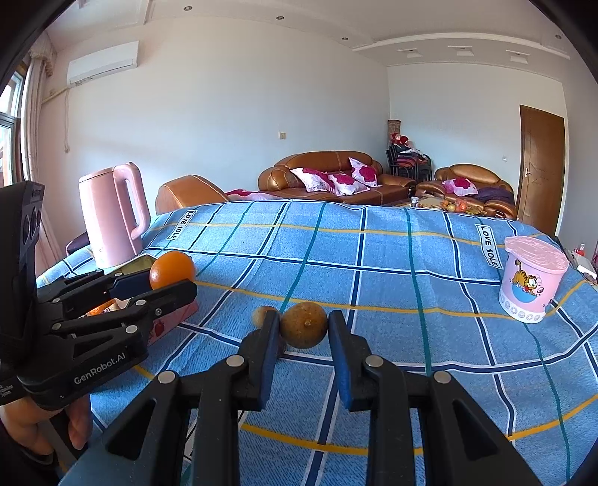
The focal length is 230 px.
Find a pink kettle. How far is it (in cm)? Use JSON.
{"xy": [115, 233], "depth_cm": 37.2}
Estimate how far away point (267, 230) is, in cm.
39.9
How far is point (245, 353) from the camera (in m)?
0.082
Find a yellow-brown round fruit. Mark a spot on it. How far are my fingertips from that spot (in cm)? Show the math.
Where the fingertips would meet: pixel (303, 320), depth ~ 12.9 cm
Yellow-brown round fruit: pixel (304, 324), depth ~ 11.2 cm
Ahead = object depth - fingertip depth = 11.2 - 12.9 = -1.7 cm
Right of the fingertips ~ 0.0 cm
Down from the fingertips ~ -0.3 cm
Total distance = sqrt(ahead**2 + right**2 + down**2) = sqrt((-1.7)**2 + 0.0**2 + (-0.3)**2) = 1.7 cm
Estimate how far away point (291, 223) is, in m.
0.399
